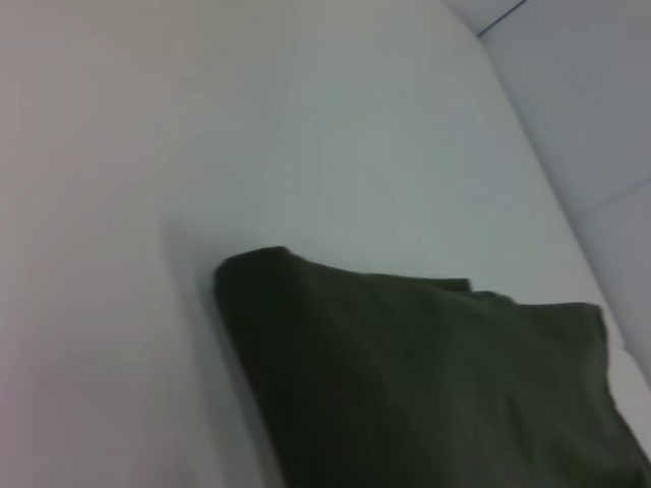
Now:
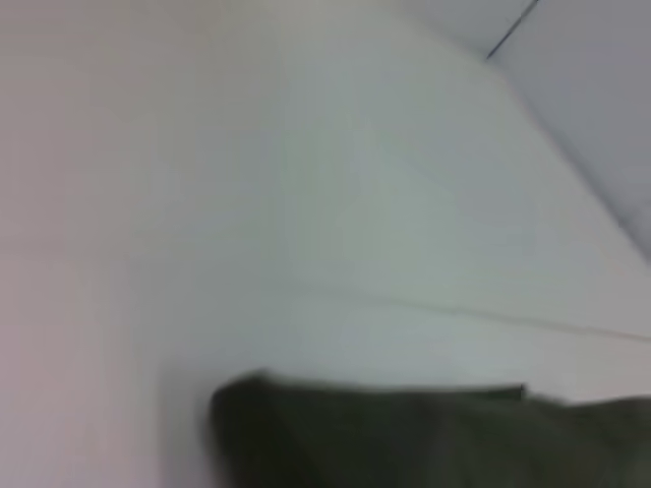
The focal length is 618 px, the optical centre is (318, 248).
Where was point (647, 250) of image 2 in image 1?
[600, 249]
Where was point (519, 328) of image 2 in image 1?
[474, 262]
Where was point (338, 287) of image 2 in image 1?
[317, 147]
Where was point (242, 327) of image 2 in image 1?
[212, 135]
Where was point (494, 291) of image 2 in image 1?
[460, 222]
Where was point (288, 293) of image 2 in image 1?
[266, 128]
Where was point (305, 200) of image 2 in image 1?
[304, 59]
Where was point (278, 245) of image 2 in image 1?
[266, 82]
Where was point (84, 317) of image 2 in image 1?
[44, 43]
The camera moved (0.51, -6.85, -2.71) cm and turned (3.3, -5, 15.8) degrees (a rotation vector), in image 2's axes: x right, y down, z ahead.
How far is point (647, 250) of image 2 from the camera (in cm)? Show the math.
Same point in image 1: (600, 249)
Lens distortion: small
Corrected for the turn = (600, 249) rotated by (-3.3, 5, -15.8) degrees = (661, 197)
Shift in y = 197 - 250 = -53 px
Pixels from centre = 197 - 248 = -51 px
Depth = (focal length * move down - pixels from centre * move ahead) / shift = (618 * (-6.85) - (-51) * (-2.71)) / (-53) = (-4233.3 - 138.21) / (-53) = -4371.51 / (-53) = 82.5 cm
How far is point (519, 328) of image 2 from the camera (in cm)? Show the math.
Same point in image 1: (474, 262)
Lens distortion: small
Corrected for the turn = (474, 262) rotated by (-3.3, 5, -15.8) degrees = (535, 246)
Shift in y = 246 - 328 = -82 px
Pixels from centre = 246 - 248 = -2 px
Depth = (focal length * move down - pixels from centre * move ahead) / shift = (618 * (-6.85) - (-2) * (-2.71)) / (-82) = (-4233.3 - 5.42) / (-82) = -4238.72 / (-82) = 51.7 cm
